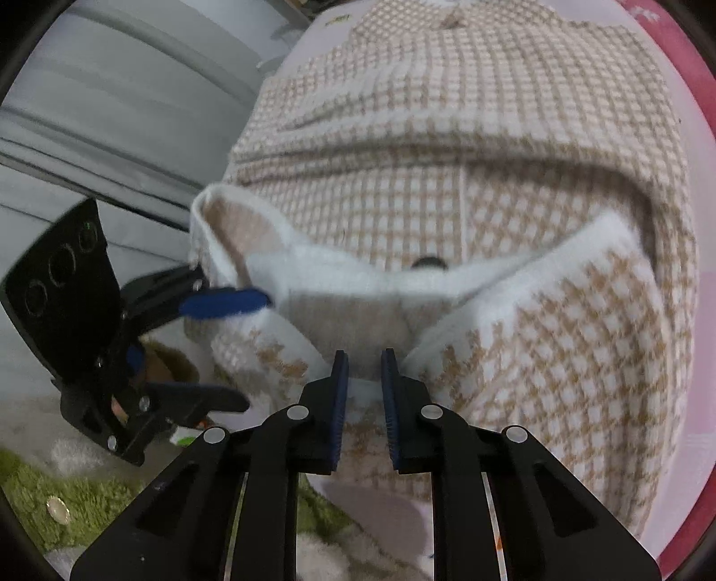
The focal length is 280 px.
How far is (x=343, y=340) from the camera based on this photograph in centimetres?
13.1

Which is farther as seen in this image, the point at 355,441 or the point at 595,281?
the point at 355,441

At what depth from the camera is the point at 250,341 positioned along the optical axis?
5.78 inches

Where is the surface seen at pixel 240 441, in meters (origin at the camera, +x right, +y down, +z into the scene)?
(-0.034, 0.041, 0.063)

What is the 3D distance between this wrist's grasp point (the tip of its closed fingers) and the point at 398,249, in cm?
5.9

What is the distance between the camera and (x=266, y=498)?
0.043 m

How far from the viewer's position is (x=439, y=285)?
11.5 centimetres

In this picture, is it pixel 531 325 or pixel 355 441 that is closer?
pixel 531 325

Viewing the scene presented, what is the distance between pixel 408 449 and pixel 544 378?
6.4 centimetres

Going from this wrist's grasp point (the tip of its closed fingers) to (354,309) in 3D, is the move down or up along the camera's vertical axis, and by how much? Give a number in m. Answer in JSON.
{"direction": "up", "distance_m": 0.028}

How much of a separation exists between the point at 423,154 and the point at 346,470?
6.78 inches

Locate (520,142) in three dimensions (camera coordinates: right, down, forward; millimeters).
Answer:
(76, -73, 106)

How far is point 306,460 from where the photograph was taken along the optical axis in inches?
2.31

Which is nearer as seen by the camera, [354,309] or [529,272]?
[529,272]

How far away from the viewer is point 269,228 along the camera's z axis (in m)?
0.177

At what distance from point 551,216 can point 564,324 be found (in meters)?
0.049

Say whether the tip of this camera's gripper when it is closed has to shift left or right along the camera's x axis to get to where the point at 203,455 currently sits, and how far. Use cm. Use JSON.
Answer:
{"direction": "left", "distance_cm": 4.1}

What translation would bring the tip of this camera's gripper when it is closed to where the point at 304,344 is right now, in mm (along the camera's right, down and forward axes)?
(-30, -11, 4)

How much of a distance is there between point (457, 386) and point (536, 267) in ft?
0.189

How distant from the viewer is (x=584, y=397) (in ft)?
0.258

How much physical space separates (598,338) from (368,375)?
0.103m

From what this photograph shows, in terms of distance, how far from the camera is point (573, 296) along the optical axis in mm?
88

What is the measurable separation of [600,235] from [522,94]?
93 mm

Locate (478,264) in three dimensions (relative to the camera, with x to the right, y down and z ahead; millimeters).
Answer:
(48, -11, 110)

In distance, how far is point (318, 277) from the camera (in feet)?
0.475
